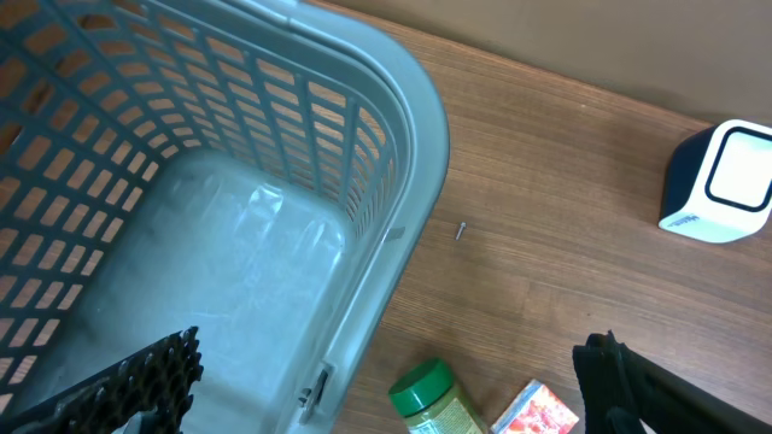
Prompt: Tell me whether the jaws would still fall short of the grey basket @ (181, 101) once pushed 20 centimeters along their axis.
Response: Yes

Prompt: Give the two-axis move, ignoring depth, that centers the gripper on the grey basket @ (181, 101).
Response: Shift 18.2 centimeters left and 1.3 centimeters up.

